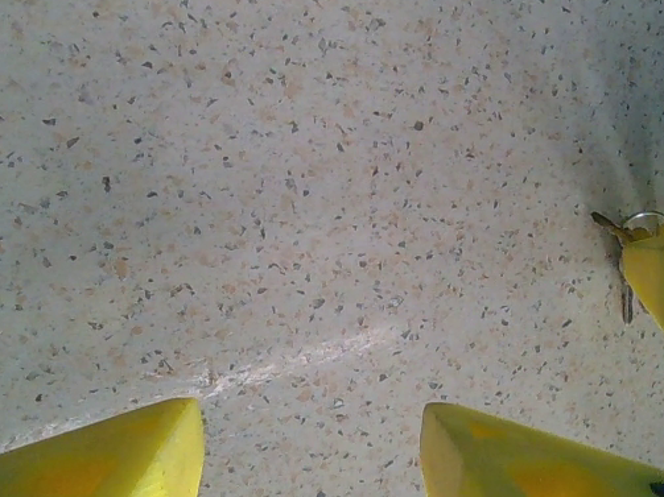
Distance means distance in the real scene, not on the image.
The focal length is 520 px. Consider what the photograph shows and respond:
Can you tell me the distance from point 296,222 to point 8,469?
11.4 cm

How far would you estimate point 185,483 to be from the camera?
83 mm

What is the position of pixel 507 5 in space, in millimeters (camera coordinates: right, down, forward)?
(63, -88, 187)

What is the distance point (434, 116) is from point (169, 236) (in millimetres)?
100

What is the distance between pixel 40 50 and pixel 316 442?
150 millimetres

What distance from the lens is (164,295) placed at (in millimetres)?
154

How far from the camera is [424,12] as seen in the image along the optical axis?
174mm

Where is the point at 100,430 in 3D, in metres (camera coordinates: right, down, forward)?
(-0.035, 0.027, 0.075)

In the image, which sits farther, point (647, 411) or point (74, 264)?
point (647, 411)

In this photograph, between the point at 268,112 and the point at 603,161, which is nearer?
the point at 268,112

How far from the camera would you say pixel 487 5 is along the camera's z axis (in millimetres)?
184

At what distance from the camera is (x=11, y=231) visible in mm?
134

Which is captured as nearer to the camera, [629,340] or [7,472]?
[7,472]

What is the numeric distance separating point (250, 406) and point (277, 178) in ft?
0.250

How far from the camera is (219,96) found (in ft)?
0.497

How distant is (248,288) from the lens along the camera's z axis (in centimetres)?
16.4

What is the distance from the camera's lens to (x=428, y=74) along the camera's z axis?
0.178m
